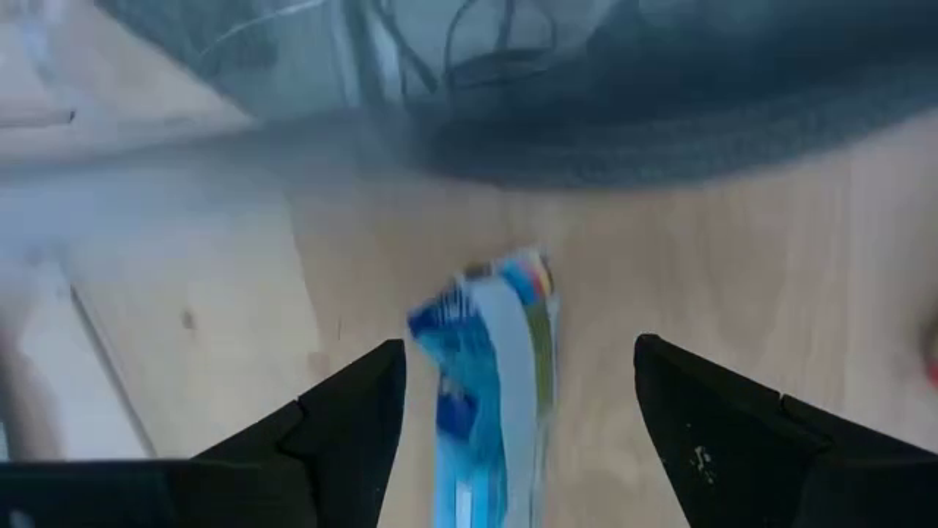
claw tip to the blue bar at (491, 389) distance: 1cm
